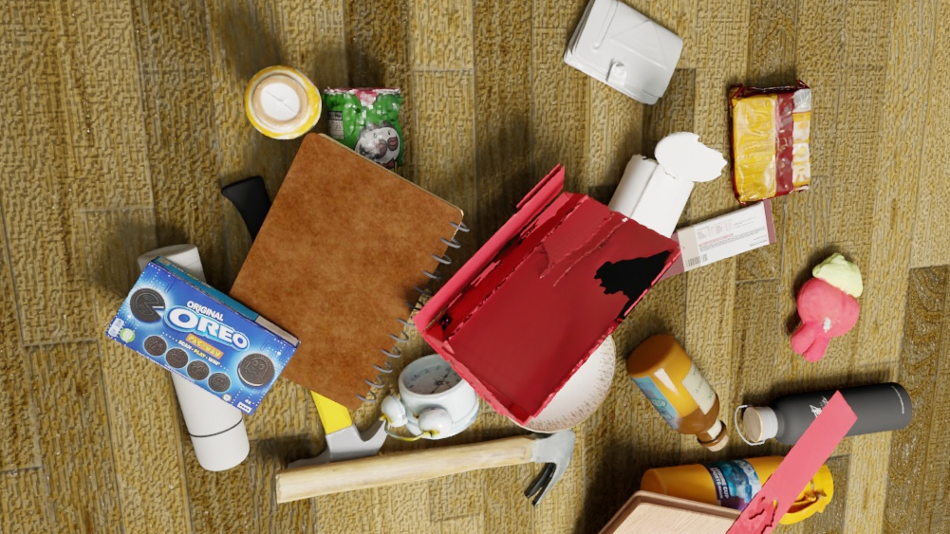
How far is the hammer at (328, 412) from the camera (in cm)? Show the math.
Edges: (260, 176), (332, 462)
Actual size across the line of sight ≈ 29.9 cm
Size in pixels = √((332 − 260)² + (462 − 176)²) = 295 px
Focal length ≈ 870 px
Depth = focal length × actual size ÷ size in pixels = 870 × 29.9 ÷ 295 = 88.2 cm
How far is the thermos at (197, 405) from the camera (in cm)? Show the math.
Edges: (164, 246), (229, 468)
Actual size across the line of sight ≈ 22.5 cm
Size in pixels = √((229 − 164)² + (468 − 246)²) = 231 px
Depth = focal length × actual size ÷ size in pixels = 870 × 22.5 ÷ 231 = 84.7 cm
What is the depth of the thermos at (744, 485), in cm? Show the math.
Edges: (650, 468), (831, 499)
Actual size across the line of sight ≈ 22.4 cm
Size in pixels = √((831 − 650)² + (499 − 468)²) = 184 px
Depth = focal length × actual size ÷ size in pixels = 870 × 22.4 ÷ 184 = 105.9 cm
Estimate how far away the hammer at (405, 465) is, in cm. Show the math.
Edges: (274, 492), (570, 458)
Actual size across the line of sight ≈ 32.1 cm
Size in pixels = √((570 − 274)² + (492 − 458)²) = 298 px
Depth = focal length × actual size ÷ size in pixels = 870 × 32.1 ÷ 298 = 93.7 cm
